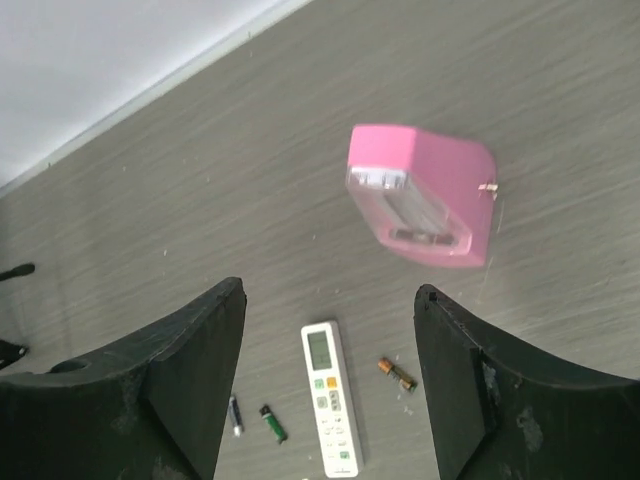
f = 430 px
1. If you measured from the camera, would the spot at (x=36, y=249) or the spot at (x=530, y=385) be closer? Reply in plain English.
Going with the spot at (x=530, y=385).
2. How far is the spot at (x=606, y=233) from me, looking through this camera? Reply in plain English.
About 352 millimetres from the camera.
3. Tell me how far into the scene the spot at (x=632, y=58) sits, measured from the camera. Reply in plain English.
Maybe 354 millimetres.
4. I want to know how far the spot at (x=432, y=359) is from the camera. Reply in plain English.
It's about 117 millimetres away.
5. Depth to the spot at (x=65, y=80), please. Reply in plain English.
The depth is 584 millimetres.
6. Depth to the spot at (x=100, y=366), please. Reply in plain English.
Looks like 74 millimetres.
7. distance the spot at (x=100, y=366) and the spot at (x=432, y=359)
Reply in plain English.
approx 81 millimetres
